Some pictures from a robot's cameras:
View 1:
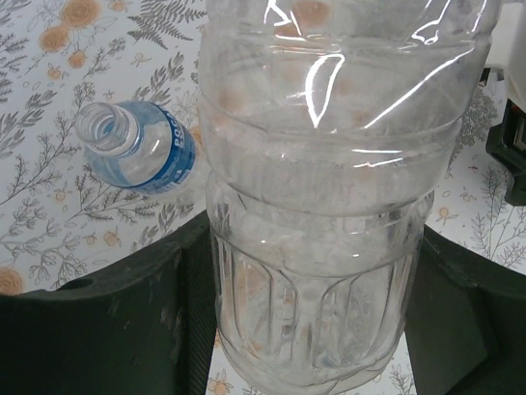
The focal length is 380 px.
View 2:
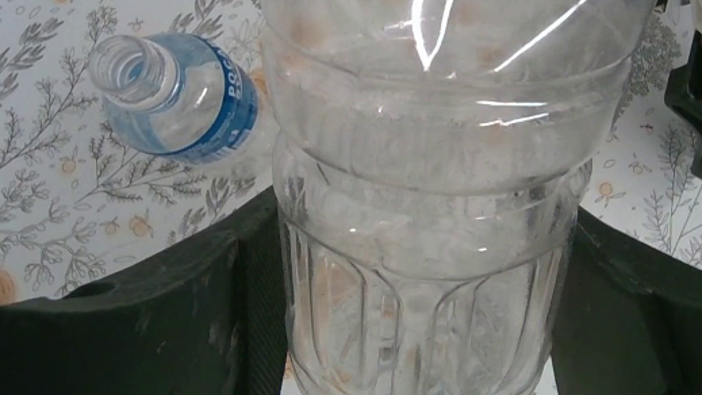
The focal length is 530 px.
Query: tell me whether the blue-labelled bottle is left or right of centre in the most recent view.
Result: left
